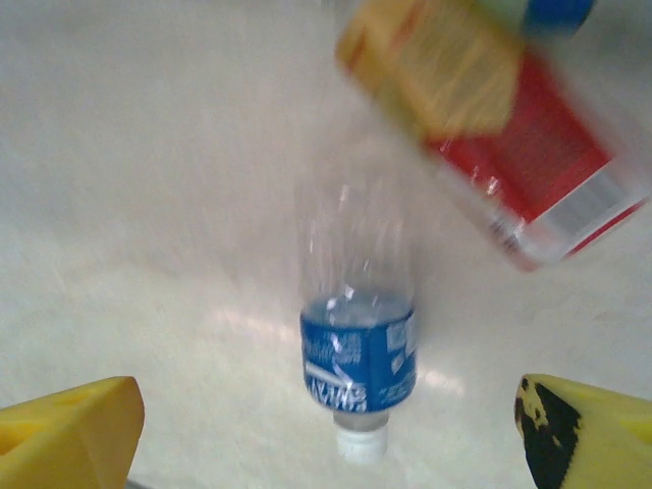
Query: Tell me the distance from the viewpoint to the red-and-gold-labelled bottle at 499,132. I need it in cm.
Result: 15.9
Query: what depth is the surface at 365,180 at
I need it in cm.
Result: 24.5
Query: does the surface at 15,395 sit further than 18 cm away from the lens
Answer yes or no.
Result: Yes.
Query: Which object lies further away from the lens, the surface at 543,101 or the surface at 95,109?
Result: surface at 95,109
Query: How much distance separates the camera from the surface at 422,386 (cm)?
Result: 25.6
